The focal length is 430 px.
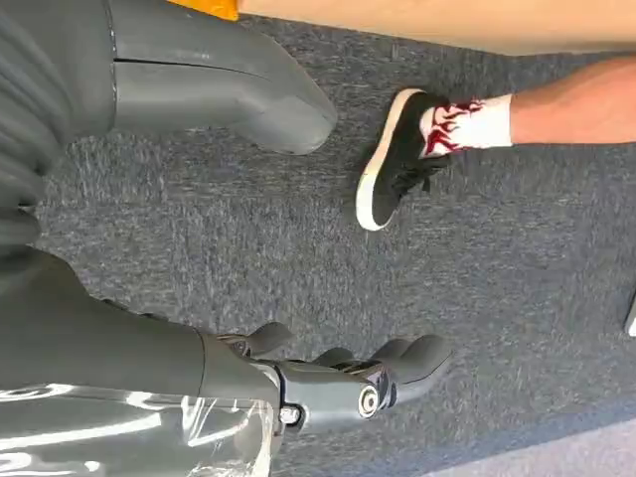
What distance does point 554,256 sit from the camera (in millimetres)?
1101

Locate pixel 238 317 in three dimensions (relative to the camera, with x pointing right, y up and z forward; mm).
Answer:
(-159, -158, 868)

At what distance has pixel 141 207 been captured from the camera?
75.3cm

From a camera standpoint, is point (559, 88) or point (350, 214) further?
point (350, 214)

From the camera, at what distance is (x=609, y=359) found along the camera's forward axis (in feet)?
4.322

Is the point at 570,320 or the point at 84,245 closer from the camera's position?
the point at 84,245

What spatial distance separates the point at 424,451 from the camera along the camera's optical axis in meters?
1.151

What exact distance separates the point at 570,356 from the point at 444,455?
0.483 metres

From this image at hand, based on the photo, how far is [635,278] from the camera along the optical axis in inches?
48.62

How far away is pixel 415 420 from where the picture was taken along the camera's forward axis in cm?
110.6

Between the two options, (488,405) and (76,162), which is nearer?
(76,162)

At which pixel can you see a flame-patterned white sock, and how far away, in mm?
(481, 125), 705 mm

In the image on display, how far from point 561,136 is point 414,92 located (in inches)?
10.68

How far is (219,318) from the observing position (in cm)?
85.7

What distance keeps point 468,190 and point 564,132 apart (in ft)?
1.053

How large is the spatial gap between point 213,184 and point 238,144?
0.084 meters

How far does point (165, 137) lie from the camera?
733 mm

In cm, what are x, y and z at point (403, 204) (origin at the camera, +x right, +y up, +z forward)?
(18.4, 7.3, 90.9)
